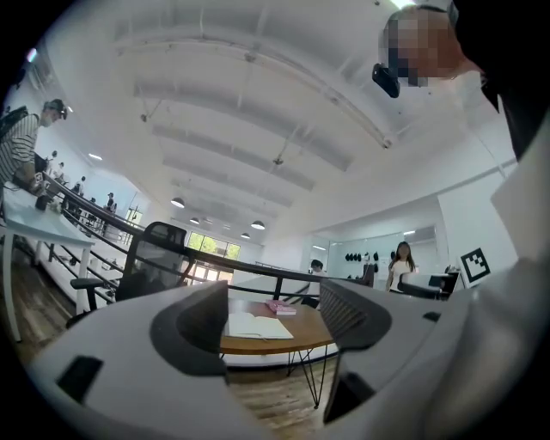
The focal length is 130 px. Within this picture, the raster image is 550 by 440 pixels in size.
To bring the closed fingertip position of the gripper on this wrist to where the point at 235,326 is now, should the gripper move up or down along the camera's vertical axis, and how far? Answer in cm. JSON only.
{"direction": "down", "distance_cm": 43.9}

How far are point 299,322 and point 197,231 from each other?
7.084 metres

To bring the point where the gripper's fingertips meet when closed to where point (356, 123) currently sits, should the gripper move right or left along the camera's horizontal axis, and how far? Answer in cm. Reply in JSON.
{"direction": "right", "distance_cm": 135.2}

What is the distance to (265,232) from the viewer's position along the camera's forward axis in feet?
23.503

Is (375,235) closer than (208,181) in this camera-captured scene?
Yes

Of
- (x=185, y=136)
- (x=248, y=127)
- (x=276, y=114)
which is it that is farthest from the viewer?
(x=185, y=136)

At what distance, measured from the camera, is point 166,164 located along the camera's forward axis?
384.0cm

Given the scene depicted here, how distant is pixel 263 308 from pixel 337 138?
3.144 m

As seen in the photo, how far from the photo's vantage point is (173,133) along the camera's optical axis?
2.829 m

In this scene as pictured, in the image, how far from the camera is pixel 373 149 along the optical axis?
2.257m

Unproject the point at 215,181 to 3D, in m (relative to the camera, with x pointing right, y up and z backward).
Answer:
(-2.254, 1.373, -4.518)

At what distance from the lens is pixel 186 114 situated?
7.537 ft

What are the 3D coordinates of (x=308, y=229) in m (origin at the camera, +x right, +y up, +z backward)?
(1.004, -0.358, -3.888)

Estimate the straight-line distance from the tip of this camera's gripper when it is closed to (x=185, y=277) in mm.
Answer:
944

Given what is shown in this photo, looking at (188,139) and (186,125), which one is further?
(188,139)

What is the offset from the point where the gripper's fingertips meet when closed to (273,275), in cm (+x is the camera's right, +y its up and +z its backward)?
(-2.4, -50.3, -108.5)

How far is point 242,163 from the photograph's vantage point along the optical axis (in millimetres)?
3802

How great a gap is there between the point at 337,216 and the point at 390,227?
1.674 meters

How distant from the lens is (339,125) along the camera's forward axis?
6.794 feet

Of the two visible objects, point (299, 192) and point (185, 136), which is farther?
point (299, 192)

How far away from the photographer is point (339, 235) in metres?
4.510

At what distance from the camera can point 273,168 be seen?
379.5 cm

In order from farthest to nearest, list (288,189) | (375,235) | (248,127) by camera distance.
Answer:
(288,189) → (375,235) → (248,127)

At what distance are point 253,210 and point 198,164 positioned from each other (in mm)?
3091

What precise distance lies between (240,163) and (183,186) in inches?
122.89

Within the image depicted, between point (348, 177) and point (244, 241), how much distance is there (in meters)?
5.950

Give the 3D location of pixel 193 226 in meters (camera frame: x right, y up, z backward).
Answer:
(-4.358, -0.441, -6.259)
